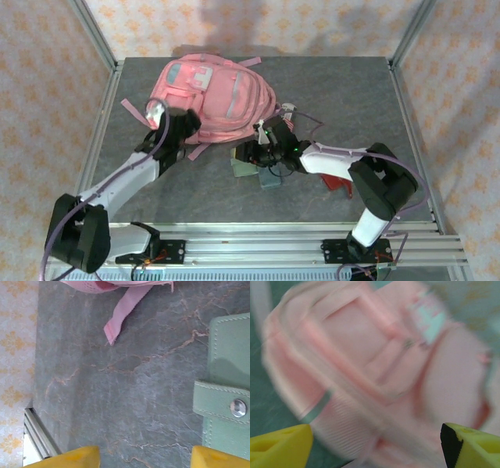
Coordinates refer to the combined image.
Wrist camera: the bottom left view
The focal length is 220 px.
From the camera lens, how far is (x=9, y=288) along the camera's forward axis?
53.5 centimetres

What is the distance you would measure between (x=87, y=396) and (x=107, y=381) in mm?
62

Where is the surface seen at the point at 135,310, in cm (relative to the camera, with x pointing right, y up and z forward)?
(1.1, 6.4, 22.1)

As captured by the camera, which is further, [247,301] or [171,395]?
[171,395]

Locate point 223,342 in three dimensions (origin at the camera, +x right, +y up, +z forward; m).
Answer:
(0.066, 0.022, 0.143)

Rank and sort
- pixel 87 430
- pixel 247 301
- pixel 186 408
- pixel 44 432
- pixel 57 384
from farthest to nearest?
pixel 44 432
pixel 57 384
pixel 87 430
pixel 186 408
pixel 247 301

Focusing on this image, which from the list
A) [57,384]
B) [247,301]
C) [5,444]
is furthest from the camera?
[5,444]

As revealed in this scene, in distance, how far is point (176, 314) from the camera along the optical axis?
0.177 metres

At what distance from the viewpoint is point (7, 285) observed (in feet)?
1.744

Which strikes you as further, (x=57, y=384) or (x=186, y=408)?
(x=57, y=384)

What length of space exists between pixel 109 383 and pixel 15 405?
448 mm

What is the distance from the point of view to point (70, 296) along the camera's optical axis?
13.98 inches

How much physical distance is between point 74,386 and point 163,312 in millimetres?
211

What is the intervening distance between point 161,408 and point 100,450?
13.3cm

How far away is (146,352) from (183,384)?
0.053 metres

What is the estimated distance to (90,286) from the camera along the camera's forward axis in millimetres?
220

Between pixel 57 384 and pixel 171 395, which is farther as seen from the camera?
pixel 57 384

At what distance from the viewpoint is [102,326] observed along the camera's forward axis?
275 millimetres

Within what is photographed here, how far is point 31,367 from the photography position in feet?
2.000

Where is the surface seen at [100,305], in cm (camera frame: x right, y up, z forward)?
(-3.0, 8.6, 27.9)

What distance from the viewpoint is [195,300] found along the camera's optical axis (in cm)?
16.1

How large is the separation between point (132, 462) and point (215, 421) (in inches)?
4.69

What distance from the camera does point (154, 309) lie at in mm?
198
